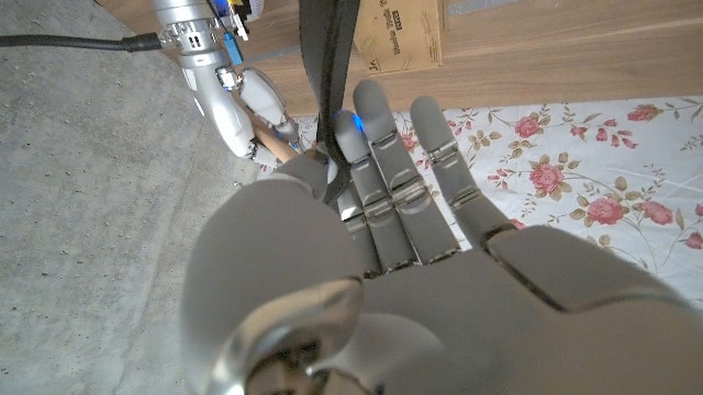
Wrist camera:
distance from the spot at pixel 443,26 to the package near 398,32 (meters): 0.082
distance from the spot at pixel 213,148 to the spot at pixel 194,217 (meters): 0.234
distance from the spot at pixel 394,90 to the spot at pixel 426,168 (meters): 0.203
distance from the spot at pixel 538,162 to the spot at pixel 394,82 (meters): 0.365
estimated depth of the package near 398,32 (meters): 0.395
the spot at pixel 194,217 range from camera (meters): 0.828
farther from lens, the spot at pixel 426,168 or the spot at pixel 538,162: spot at pixel 426,168
